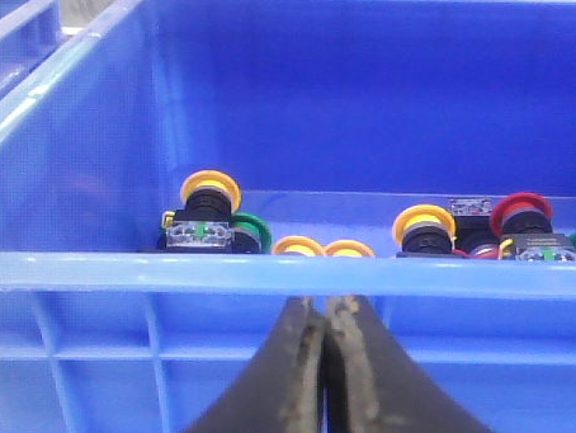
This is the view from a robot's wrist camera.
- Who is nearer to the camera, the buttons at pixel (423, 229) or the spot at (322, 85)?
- The buttons at pixel (423, 229).
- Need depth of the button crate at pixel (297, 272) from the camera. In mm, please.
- About 172 mm.
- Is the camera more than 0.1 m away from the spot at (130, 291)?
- Yes.
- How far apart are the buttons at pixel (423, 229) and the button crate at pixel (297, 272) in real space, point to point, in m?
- About 0.217 m.
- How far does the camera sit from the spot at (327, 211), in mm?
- About 486 mm.
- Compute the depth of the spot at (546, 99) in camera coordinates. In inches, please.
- About 18.1 in.
